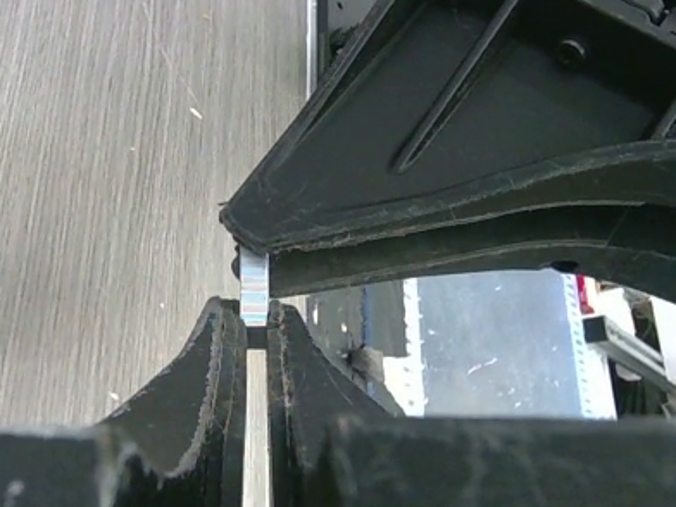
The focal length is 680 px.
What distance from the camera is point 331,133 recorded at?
0.14 m

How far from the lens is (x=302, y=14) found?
18.60 inches

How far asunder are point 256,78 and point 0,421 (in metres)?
0.25

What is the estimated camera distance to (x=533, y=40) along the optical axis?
14.9 centimetres

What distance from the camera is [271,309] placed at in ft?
0.43

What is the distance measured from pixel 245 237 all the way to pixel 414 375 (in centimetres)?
36.1

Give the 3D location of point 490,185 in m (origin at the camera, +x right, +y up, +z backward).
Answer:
(0.030, 0.014, -0.138)

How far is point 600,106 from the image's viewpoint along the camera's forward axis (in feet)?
0.48

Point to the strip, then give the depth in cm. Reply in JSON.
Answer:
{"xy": [254, 281], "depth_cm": 13.7}

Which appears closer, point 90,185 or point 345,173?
point 345,173

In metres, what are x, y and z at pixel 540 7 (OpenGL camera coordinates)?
(0.042, 0.051, -0.143)

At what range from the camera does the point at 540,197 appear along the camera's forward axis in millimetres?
139

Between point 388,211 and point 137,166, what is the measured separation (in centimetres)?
21.0

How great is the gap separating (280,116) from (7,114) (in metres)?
0.19

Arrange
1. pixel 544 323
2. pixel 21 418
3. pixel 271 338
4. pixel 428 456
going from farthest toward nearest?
pixel 544 323 > pixel 21 418 > pixel 271 338 > pixel 428 456

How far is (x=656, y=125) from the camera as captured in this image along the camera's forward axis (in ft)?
0.46

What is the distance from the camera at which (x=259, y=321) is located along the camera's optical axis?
5.15 inches

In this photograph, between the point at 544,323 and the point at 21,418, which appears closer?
the point at 21,418
